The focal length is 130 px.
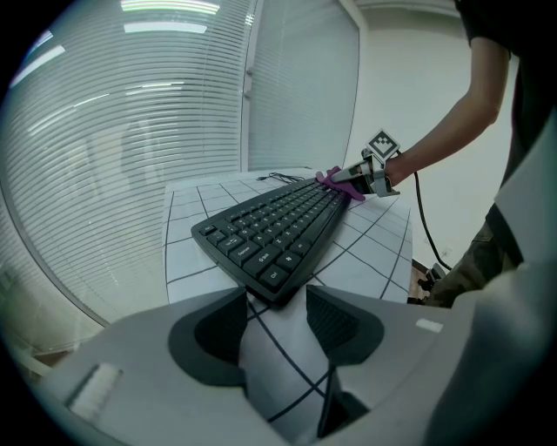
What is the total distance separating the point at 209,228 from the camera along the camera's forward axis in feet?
0.486

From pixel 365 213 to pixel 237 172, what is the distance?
532 mm

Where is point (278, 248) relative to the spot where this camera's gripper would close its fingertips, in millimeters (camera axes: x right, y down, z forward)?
(-9, -26, 24)

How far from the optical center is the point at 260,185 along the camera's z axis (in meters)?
0.401

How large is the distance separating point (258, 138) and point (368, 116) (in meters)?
1.183

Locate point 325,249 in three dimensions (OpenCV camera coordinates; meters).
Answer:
(0.057, 0.034, 0.155)

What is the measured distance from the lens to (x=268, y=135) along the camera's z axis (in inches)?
22.76

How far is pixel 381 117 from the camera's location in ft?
2.724

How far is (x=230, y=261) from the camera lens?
115 mm

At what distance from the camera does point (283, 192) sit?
0.894ft

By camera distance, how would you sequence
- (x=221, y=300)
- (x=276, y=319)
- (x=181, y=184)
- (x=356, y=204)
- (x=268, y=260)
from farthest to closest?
(x=181, y=184) > (x=356, y=204) > (x=268, y=260) > (x=276, y=319) > (x=221, y=300)

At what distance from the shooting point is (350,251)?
167 millimetres

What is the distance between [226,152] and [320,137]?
0.689 meters

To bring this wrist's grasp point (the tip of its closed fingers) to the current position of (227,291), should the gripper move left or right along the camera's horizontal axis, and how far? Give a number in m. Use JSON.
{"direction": "left", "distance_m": 0.044}

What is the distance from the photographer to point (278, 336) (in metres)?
0.078

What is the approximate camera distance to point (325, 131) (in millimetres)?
831

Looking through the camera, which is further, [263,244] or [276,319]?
[263,244]

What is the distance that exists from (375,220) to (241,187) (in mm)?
358

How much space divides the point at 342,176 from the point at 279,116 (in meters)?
0.504

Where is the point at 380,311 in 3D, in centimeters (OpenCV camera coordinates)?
(5.1, 4.5, 4.9)

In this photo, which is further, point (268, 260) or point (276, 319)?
point (268, 260)

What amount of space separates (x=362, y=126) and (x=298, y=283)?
60.31 inches

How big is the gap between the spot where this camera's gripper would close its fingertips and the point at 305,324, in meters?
0.038

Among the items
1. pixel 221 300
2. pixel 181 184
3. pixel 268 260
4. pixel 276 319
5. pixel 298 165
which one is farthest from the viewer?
pixel 298 165

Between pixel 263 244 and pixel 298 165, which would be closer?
pixel 263 244

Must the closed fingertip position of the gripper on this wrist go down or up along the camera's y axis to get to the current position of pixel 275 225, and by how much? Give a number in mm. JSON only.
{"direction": "up", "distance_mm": 49}

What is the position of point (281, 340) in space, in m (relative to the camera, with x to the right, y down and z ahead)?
(0.002, 0.085, 0.076)
